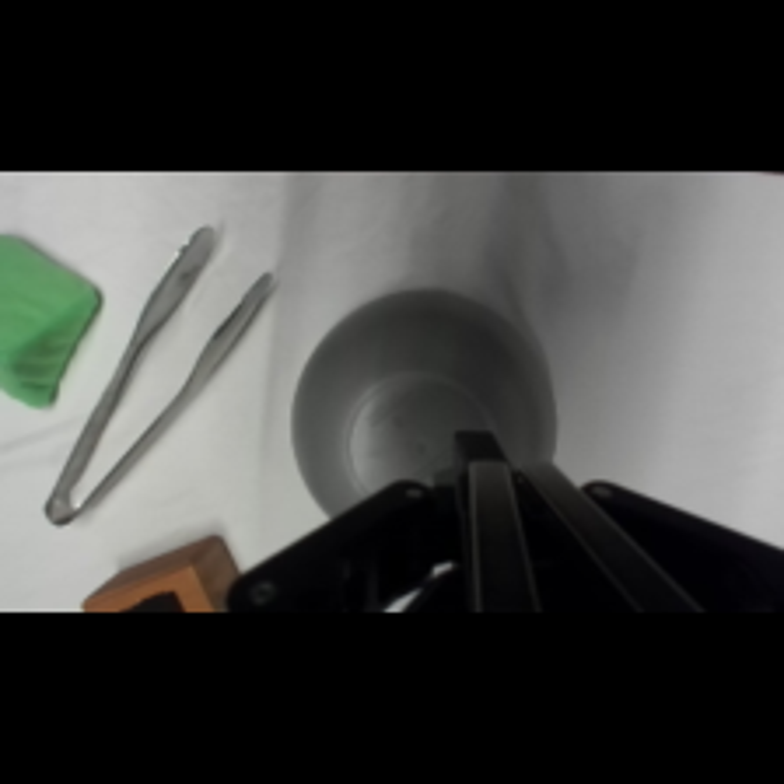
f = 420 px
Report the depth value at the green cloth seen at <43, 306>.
Depth: 10.3 inches.
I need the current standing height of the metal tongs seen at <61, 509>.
It stands 0.8 inches high.
